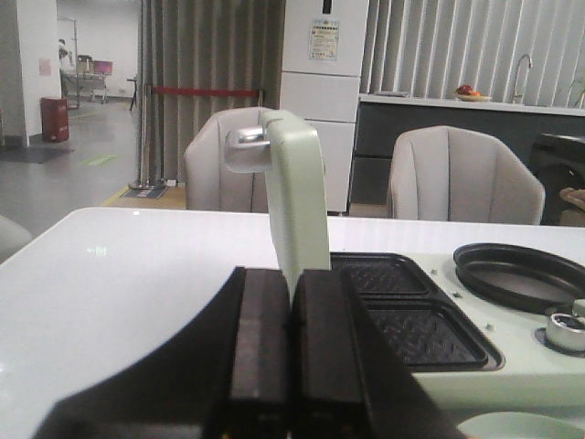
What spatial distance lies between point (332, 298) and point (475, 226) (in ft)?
3.069

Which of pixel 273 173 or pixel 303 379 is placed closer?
pixel 303 379

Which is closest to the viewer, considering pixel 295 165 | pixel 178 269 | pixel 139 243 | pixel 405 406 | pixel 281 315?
pixel 405 406

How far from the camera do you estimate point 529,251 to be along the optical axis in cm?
60.8

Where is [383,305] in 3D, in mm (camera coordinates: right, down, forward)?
(94, 111, 471)

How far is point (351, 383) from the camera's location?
0.074 metres

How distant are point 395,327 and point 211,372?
15.37 inches

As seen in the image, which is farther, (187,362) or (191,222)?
(191,222)

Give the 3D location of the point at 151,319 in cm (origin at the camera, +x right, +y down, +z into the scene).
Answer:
(-16.4, 13.9, 52.1)

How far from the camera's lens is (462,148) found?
56.58 inches

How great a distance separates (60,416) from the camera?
5.9 centimetres

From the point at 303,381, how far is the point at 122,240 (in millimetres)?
731

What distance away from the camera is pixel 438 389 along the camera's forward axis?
367 mm

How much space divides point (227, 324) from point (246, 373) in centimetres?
1.4

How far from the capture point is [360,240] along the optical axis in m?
0.823

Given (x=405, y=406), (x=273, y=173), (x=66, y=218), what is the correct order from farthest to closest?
(x=66, y=218), (x=273, y=173), (x=405, y=406)

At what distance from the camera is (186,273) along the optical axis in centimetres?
64.5

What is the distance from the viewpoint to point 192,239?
77.7 cm

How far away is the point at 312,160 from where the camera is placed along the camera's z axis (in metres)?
0.311

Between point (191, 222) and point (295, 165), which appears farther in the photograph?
point (191, 222)

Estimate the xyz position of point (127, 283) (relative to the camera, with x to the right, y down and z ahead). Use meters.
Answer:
(-0.222, 0.112, 0.604)

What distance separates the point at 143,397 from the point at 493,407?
403 mm

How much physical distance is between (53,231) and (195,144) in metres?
0.753
